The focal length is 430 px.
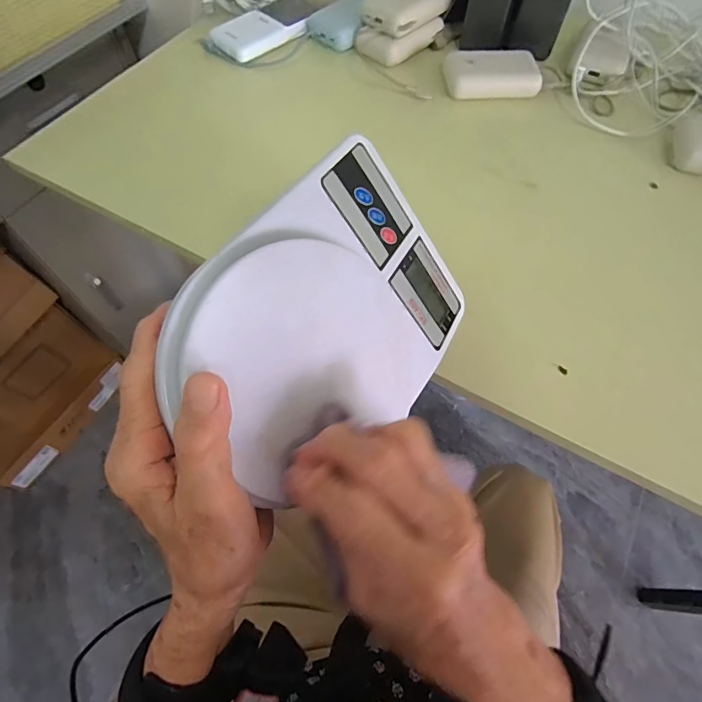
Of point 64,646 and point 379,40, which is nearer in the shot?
point 379,40

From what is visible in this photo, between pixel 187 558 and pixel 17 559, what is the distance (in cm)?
105.5

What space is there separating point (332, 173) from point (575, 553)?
1026mm

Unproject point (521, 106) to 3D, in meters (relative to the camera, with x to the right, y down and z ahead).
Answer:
(0.197, -0.282, 0.492)

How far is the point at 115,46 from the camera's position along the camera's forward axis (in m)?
0.65

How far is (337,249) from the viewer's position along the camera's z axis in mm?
243

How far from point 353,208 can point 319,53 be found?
384mm

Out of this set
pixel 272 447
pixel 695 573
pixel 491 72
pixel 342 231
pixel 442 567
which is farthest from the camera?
pixel 695 573

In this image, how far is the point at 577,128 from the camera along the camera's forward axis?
18.58 inches

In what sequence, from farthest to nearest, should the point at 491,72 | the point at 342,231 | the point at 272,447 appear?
the point at 491,72 → the point at 342,231 → the point at 272,447

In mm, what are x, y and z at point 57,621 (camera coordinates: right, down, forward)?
(-613, 564, 892)

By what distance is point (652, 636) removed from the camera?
2.904 ft

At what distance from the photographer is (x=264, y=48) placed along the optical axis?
525 millimetres

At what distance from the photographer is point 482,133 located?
46.9 cm

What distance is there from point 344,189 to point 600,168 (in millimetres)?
328

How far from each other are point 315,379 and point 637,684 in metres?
1.07

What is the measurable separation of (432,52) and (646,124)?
0.27 meters

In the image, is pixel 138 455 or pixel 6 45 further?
pixel 6 45

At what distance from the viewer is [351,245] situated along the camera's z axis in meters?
0.27

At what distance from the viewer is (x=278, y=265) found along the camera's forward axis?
21.9 centimetres

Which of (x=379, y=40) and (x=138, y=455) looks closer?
(x=138, y=455)

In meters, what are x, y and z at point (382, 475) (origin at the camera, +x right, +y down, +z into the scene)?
(0.014, 0.056, 0.191)

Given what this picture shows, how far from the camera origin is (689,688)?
84.2cm
